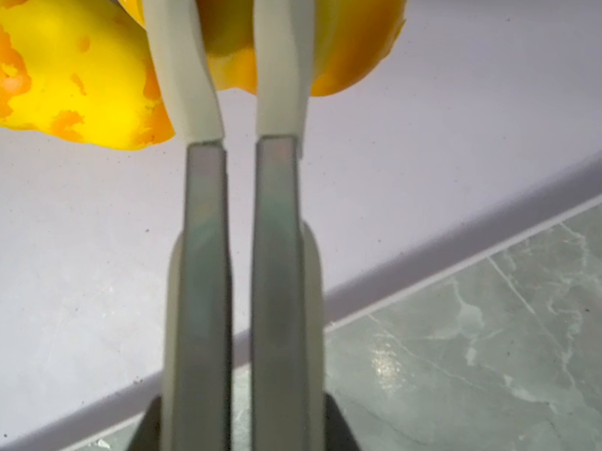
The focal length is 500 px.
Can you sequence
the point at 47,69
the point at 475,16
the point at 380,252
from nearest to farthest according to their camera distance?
1. the point at 47,69
2. the point at 475,16
3. the point at 380,252

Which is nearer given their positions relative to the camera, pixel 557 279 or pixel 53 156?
pixel 53 156

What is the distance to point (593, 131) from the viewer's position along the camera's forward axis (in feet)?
0.667

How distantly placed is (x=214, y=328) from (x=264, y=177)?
0.025m

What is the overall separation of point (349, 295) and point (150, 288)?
8.5 centimetres

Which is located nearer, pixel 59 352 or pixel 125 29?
pixel 125 29

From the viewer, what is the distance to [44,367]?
229 millimetres

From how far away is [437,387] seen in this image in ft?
0.788

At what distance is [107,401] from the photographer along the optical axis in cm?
23.5

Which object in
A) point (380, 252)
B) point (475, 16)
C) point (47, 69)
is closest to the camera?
point (47, 69)

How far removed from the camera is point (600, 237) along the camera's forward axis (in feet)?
0.722

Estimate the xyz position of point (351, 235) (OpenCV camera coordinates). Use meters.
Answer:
(0.020, 0.002, 0.214)

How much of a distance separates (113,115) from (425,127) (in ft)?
0.389

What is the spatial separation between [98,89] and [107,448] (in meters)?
0.168

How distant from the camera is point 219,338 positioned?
8.1 cm

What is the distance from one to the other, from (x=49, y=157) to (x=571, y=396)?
241 mm

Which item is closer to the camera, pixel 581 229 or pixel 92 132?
pixel 92 132

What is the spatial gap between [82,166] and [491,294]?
178 mm

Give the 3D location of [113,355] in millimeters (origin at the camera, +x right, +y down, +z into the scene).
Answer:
(-85, 54, 228)

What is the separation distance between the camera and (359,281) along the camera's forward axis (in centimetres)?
22.0

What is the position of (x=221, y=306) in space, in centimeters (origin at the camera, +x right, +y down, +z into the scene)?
(-1.3, 1.2, 8.2)

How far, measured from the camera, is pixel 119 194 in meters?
0.204

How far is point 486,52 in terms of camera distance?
19.1 centimetres
